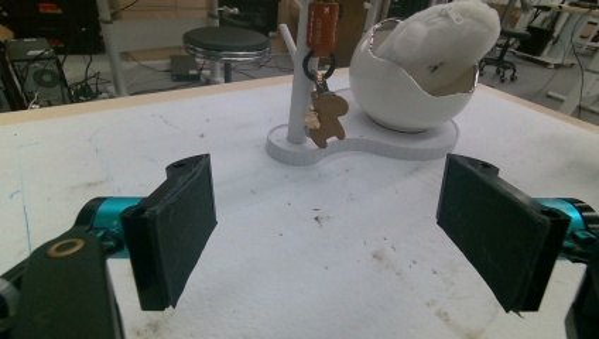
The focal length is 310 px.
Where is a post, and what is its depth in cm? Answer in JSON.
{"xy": [303, 78], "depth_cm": 26.8}
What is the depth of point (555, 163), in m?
0.36
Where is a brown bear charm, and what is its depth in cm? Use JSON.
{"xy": [327, 120], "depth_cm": 27.8}
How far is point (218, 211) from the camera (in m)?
0.23
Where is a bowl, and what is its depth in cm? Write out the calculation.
Position in the image: (410, 88)
Edge pixels: (355, 51), (457, 112)
Apparent size = sqrt((457 - 355)^2 + (112 - 51)^2) = 119 px
Actual size ≈ 12.4 cm
Distance = focal length * actual size / apparent size = 310 * 12.4 / 119 = 32.3 cm
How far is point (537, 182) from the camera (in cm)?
32.2
